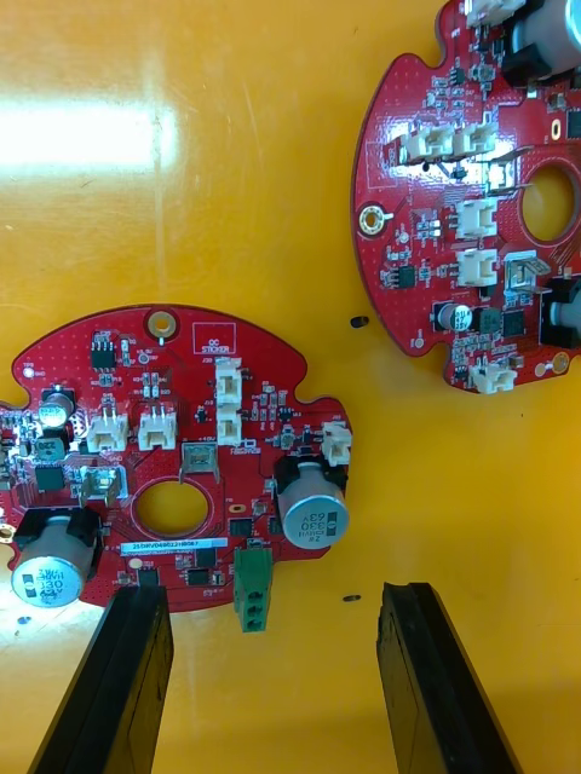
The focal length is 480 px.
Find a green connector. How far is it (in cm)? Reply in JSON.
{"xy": [253, 573], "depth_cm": 12.6}
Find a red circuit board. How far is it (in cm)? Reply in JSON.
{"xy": [529, 130], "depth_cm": 11.0}
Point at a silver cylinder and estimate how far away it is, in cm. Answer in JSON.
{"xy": [314, 512], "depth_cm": 10.9}
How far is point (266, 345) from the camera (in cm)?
11.2
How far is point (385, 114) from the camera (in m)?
0.100
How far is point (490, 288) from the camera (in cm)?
11.5
